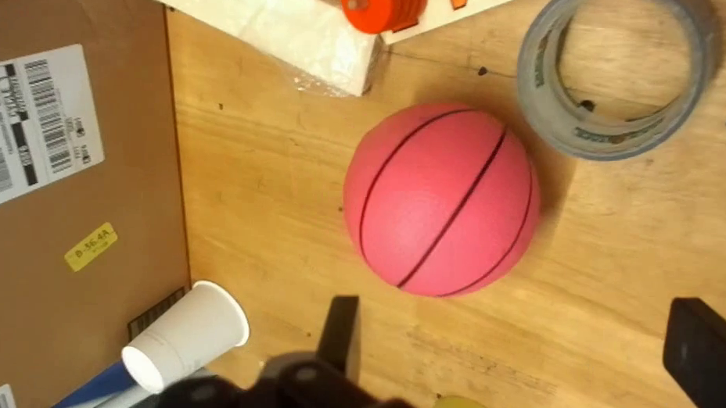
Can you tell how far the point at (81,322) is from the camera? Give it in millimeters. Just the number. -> 562
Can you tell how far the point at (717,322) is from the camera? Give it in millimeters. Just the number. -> 133
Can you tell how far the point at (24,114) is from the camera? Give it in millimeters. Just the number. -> 440
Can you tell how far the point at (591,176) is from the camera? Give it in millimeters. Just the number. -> 354
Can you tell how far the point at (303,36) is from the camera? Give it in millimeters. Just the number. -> 413
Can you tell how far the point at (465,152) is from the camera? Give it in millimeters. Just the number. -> 306
